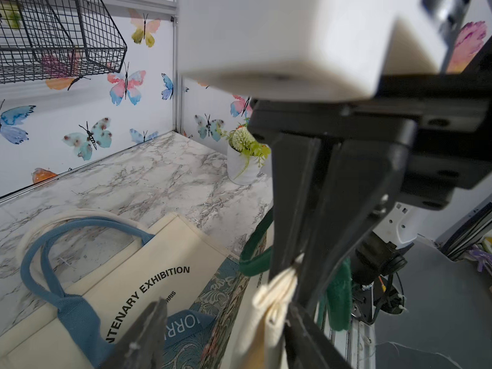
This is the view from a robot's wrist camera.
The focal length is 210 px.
In image coordinates, the gripper lies on the following side of the long blue strap at 78,316: right.
In the image, the sideways direction away from the bag at 178,259 for the gripper is right.
The answer for where the long blue strap at 78,316 is vertically in the image relative to the bag at 178,259 is down.
